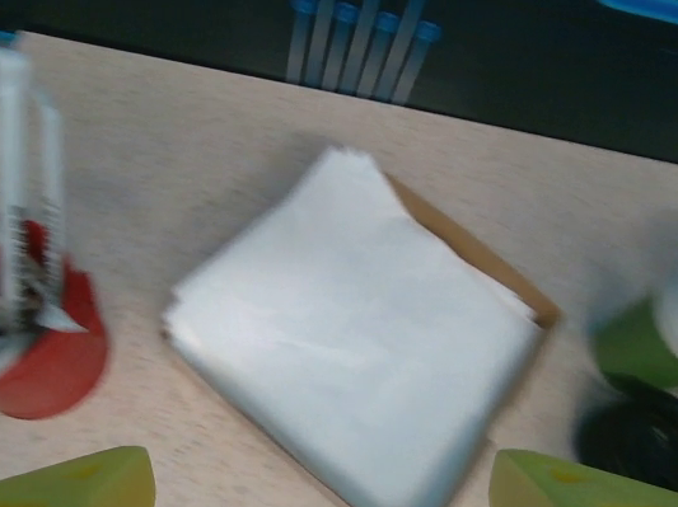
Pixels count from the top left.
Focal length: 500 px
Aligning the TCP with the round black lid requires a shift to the right.
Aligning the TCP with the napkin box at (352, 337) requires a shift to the right.
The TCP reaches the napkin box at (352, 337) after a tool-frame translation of 0.023 m to the right, 0.125 m down and 0.246 m forward.
